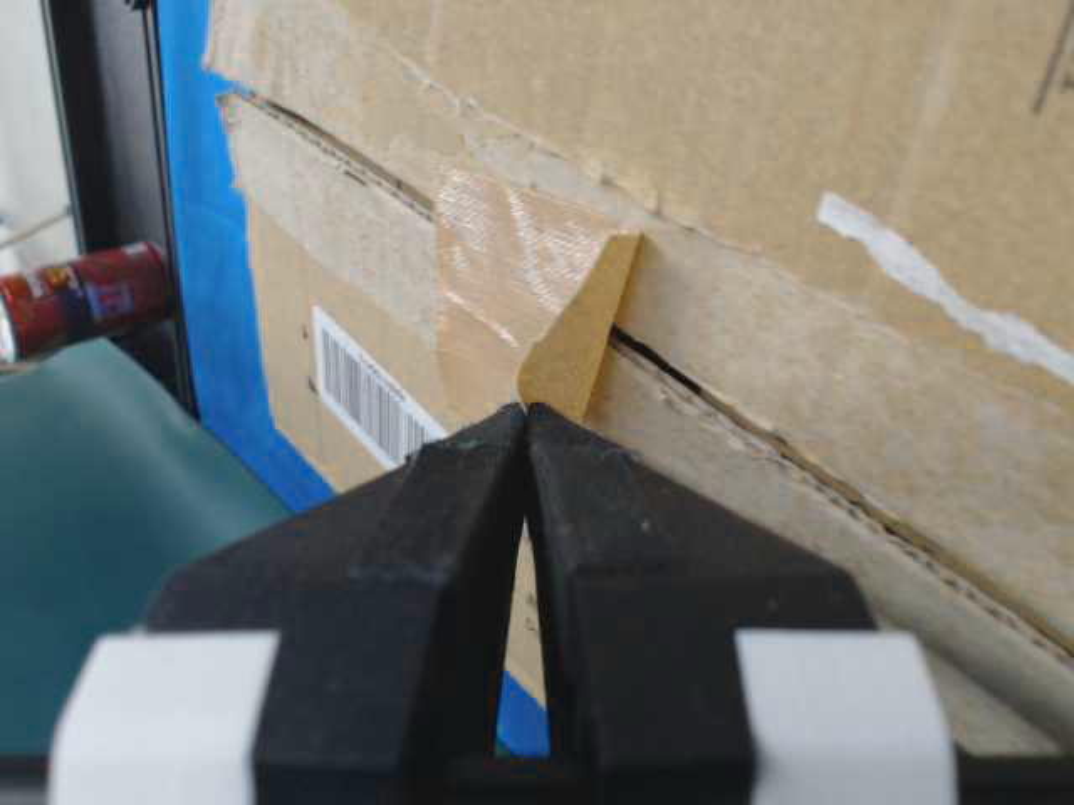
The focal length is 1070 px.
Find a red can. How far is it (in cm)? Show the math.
Location: (74, 297)
Opposite edges: (72, 261), (90, 337)
Size in the image = sqrt((90 - 72)**2 + (337 - 261)**2) = 78 px
True size ~ 4.4 cm
Distance from the camera = focal length * true size / size in the image = 1070 * 4.4 / 78 = 60.4 cm
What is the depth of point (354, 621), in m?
0.070
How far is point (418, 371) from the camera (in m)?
0.211
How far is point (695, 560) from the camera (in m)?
0.079
